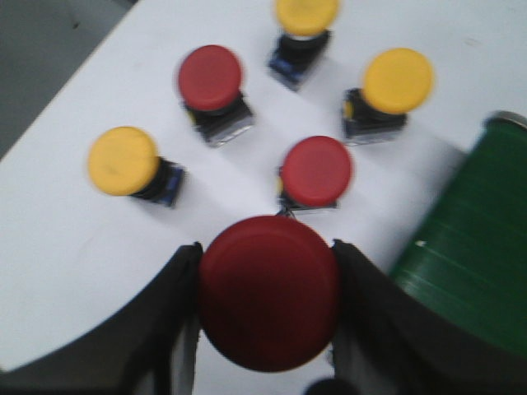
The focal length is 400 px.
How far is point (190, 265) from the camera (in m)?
0.108
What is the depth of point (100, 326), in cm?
7.7
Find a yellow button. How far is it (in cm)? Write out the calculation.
Position in the image: (123, 160)
Edges: (97, 187), (148, 135)
Span in the image = √((148 - 97)² + (187 - 135)²) = 73 px
Real span ≈ 3.8 cm
Distance from the camera = focal length · real span / span in the image = 400 · 3.8 / 73 = 20.8 cm
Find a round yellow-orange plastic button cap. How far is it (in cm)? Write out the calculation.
Position in the image: (306, 18)
Edges: (277, 18), (333, 18)
Span in the image = 333 - 277 = 56 px
Real span ≈ 3.1 cm
Distance from the camera = focal length · real span / span in the image = 400 · 3.1 / 56 = 22.1 cm
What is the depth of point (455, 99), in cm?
29.3
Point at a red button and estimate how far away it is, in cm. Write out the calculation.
Position in the image: (269, 285)
Edges: (269, 216), (269, 371)
Span in the image = 371 - 216 = 155 px
Real span ≈ 3.8 cm
Distance from the camera = focal length · real span / span in the image = 400 · 3.8 / 155 = 9.8 cm
